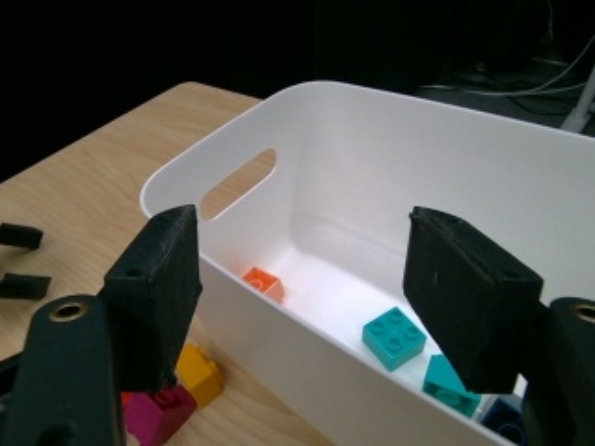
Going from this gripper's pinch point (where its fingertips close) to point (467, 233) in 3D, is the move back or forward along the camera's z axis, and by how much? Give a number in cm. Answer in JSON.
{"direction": "back", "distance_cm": 2.4}

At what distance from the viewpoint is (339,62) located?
142.6cm

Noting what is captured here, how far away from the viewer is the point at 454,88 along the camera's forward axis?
199.5cm

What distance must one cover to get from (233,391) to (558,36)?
87.01 inches

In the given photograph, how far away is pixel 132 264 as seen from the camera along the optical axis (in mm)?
73

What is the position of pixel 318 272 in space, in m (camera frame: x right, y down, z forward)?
(0.018, 0.043, 0.360)

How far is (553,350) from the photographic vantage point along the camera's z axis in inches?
2.59

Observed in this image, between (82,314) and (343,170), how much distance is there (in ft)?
0.984

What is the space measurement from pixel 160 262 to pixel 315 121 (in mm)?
273

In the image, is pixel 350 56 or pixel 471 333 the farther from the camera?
pixel 350 56

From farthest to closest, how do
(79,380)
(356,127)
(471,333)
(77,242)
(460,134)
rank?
(77,242)
(356,127)
(460,134)
(471,333)
(79,380)

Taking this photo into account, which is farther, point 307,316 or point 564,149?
point 307,316

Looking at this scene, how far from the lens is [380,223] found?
0.359m

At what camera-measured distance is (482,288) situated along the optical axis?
0.075 metres

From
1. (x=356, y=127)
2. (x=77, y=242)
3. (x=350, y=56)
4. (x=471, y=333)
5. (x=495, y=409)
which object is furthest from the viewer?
(x=350, y=56)

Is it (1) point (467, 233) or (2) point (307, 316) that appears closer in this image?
(1) point (467, 233)

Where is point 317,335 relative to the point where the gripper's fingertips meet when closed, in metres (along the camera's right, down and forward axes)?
(0.006, 0.037, 0.043)

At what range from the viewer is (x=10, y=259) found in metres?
0.414

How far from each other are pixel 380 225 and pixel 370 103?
0.112 meters

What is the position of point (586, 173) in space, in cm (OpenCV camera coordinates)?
(16.1, -2.8, 23.6)

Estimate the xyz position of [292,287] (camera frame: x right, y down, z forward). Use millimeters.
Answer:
(-5, 55, 351)

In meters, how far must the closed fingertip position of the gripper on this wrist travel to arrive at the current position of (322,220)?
0.278

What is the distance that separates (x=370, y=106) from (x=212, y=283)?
7.03 inches

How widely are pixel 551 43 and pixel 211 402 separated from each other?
2.315 m

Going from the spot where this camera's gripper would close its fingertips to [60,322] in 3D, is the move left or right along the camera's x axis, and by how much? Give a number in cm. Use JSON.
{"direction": "left", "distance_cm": 3.8}

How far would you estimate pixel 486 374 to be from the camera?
0.077 m

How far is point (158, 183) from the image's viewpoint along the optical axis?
242mm
